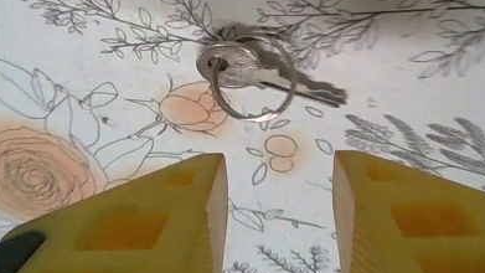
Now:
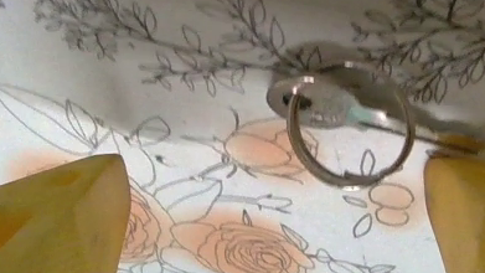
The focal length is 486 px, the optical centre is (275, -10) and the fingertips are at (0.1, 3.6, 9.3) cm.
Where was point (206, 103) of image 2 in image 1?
[149, 70]
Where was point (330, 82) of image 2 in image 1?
[241, 49]
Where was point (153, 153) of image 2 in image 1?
[100, 114]
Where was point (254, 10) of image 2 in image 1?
out of view
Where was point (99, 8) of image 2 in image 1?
out of view
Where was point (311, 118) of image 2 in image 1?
[227, 78]
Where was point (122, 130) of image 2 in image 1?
[77, 95]
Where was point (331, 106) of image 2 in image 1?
[242, 68]
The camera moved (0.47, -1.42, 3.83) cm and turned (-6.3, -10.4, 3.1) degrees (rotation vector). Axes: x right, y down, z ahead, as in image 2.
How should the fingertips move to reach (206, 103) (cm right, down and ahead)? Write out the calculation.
Match in image 1: (149, 70)
Lens distortion: small
Without the rotation = (149, 70) rotated by (6.3, 10.4, -3.1) degrees = (244, 18)
Parallax in y = 18 − 103 = -85 px
Pixels from centre = 18 − (-10) = 28 px
Depth = (focal length × move down − pixels from centre × move ahead) ÷ parallax = (486 × (-1.42) − 28 × 3.83) ÷ (-85) = (-690.12 − 107.24) ÷ (-85) = -797.36 ÷ (-85) = 9.4 cm
Right of the camera = (x − centre x) × depth ÷ focal length = (206 − 275) × 9.4 ÷ 486 = -1.3 cm
Down from the camera = (y − centre y) × depth ÷ focal length = (103 − (-10)) × 9.4 ÷ 486 = 2.2 cm
From the fingertips = (right, down, depth) − fingertips = (-1.3, 2.2, 9.4) − (0.1, 3.6, 9.3) = (-1.4, -1.4, 0.1) cm
Would closing now pinch that exact spot? maybe
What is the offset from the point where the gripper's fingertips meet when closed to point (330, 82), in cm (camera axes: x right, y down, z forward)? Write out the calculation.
Match in image 1: (241, 49)
Lens distortion: small
Without the rotation = (241, 49) rotated by (6.3, 10.4, -3.1) degrees = (331, -5)
Parallax in y = -5 − 82 = -87 px
Pixels from centre = -5 − (-10) = 5 px
Depth = (focal length × move down − pixels from centre × move ahead) ÷ parallax = (486 × (-1.42) − 5 × 3.83) ÷ (-87) = (-690.12 − 19.15) ÷ (-87) = -709.27 ÷ (-87) = 8.2 cm
Right of the camera = (x − centre x) × depth ÷ focal length = (330 − 275) × 8.2 ÷ 486 = 0.9 cm
Down from the camera = (y − centre y) × depth ÷ focal length = (82 − (-10)) × 8.2 ÷ 486 = 1.6 cm
From the fingertips = (right, down, depth) − fingertips = (0.9, 1.6, 8.2) − (0.1, 3.6, 9.3) = (0.8, -2.0, -1.1) cm
Would closing now pinch that exact spot? no
